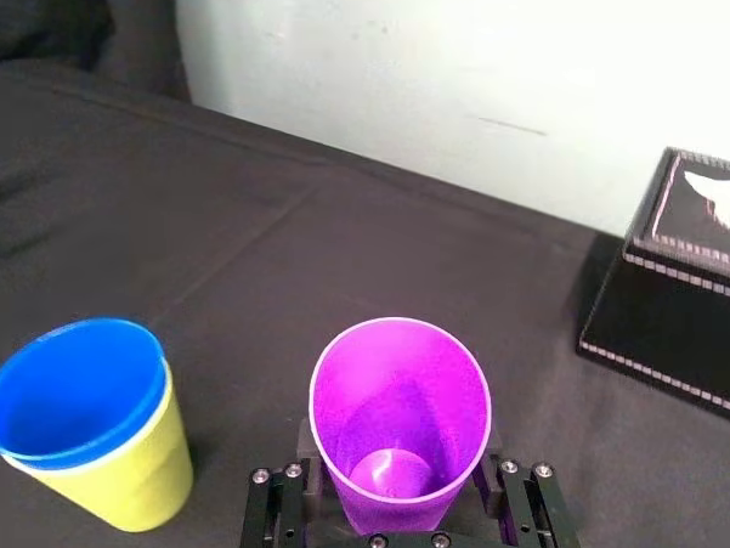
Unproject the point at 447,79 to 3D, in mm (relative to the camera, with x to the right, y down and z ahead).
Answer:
(120, -283, 698)

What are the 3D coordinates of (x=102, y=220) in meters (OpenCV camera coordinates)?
(-0.232, -0.047, 0.422)

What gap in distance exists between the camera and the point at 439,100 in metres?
0.722

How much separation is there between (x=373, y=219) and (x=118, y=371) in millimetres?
258

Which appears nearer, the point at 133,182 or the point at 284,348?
the point at 284,348

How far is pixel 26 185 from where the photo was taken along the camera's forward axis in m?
0.462

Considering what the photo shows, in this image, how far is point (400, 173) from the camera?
1.597ft

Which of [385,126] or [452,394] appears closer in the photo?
[452,394]

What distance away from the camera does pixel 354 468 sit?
0.214m

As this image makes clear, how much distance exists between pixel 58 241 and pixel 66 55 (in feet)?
1.725

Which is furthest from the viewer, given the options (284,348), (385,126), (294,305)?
(385,126)

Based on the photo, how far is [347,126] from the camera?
2.774 ft

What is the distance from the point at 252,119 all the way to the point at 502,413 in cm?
84.2

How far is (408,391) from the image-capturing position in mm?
188

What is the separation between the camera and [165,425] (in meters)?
0.194

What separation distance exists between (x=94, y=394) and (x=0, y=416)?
0.148 feet

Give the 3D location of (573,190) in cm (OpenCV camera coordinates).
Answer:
(30.1, -12.1, 68.7)

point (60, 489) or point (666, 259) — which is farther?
point (666, 259)

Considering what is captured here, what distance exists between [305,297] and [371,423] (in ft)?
0.544

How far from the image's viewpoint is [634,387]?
29.8 centimetres

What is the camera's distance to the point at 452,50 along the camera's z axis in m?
0.669

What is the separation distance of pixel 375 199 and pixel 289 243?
9.9cm

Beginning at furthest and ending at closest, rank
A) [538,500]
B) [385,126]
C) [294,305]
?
[385,126] > [294,305] > [538,500]
